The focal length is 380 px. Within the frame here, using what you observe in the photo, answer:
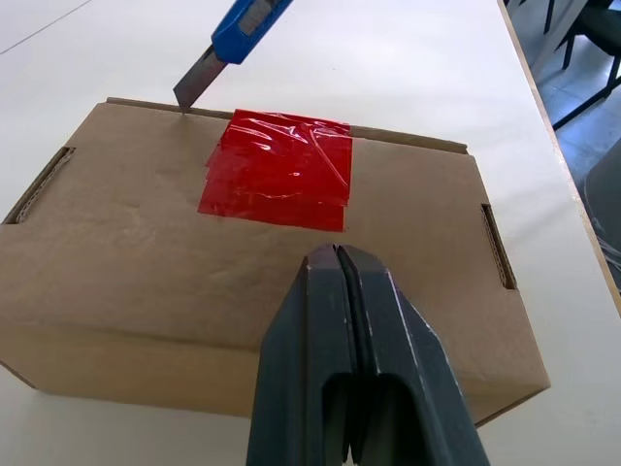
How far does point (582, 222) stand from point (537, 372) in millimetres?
171

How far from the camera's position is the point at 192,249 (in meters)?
0.11

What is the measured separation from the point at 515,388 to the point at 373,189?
7.4 cm

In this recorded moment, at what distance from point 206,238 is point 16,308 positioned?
0.05 meters

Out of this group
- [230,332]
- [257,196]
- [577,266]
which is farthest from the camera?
[577,266]

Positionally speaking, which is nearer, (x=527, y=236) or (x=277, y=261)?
(x=277, y=261)

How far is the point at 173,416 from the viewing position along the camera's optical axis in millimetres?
125

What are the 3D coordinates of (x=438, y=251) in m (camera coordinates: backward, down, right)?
(-0.119, 0.006, 0.040)

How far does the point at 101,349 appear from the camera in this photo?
9.5 cm

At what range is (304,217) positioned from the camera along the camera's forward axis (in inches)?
4.78

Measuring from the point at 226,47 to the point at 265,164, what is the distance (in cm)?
5.1

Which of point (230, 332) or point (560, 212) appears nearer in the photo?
point (230, 332)

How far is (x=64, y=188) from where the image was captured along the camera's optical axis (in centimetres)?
11.9

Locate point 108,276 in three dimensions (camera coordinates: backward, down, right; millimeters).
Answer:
(-98, 11, -52)

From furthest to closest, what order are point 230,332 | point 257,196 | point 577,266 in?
point 577,266 > point 257,196 > point 230,332

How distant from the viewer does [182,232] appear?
111 millimetres

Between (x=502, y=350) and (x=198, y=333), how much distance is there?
77 millimetres

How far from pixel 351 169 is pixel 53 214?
0.318 ft

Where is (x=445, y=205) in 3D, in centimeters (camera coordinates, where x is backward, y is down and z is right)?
(-13.4, -1.0, 4.8)

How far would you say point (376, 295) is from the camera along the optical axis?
0.07 meters

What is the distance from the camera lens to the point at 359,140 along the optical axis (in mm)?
153

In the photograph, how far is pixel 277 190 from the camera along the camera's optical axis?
12.8 centimetres
